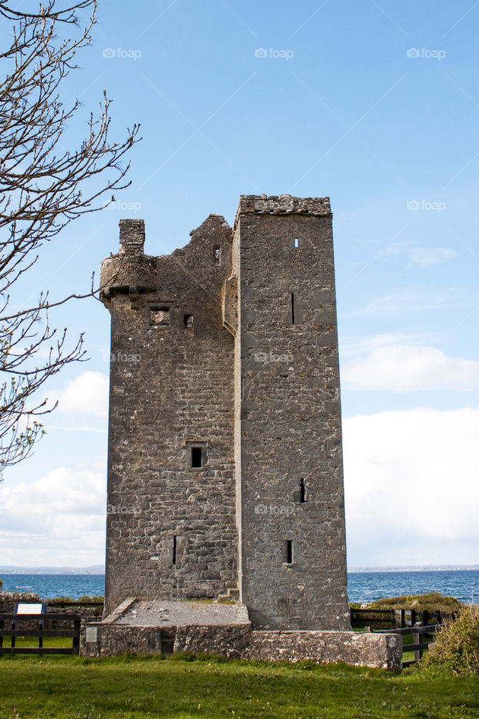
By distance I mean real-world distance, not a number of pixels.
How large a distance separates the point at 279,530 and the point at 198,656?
438 cm

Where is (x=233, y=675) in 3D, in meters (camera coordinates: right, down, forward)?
(-0.10, 4.94, 12.42)

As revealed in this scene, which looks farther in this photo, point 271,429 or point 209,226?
point 209,226

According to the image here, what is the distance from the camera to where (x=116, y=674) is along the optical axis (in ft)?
40.9

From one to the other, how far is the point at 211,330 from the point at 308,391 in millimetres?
3578

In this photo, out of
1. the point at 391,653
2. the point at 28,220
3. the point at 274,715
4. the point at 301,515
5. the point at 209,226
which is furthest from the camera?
the point at 209,226

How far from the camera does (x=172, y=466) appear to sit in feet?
65.3

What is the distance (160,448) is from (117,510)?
188cm

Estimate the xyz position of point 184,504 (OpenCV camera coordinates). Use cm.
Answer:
(-140, 364, 1971)

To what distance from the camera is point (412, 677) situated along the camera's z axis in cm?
1318

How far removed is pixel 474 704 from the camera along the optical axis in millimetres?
11436

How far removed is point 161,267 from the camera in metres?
21.2

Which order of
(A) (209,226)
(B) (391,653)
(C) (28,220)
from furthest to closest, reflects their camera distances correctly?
(A) (209,226), (B) (391,653), (C) (28,220)

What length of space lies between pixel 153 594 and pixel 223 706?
908 cm

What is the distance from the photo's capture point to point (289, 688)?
11.7 m

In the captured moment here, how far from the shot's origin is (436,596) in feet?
104

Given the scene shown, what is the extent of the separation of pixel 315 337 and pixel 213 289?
3670mm

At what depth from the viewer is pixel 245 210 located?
19.4m

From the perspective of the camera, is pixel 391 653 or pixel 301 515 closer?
pixel 391 653

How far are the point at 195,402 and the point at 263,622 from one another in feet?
18.9

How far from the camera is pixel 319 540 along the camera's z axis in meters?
17.8

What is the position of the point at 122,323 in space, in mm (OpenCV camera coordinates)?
(-3179, -981, 20775)
